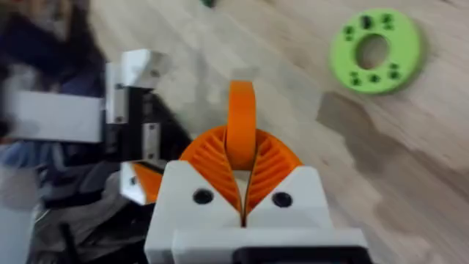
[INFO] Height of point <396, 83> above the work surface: 1.9 centimetres
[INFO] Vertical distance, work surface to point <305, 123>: 0.0 centimetres
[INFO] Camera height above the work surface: 33.3 centimetres
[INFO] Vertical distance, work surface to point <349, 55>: 2.0 centimetres
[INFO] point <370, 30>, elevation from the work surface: 1.9 centimetres
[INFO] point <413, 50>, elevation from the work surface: 1.9 centimetres
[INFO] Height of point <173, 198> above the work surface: 27.3 centimetres
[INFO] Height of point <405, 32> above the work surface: 2.0 centimetres
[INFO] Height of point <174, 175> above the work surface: 26.6 centimetres
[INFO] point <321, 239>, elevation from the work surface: 25.4 centimetres
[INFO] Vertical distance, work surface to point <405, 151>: 0.0 centimetres
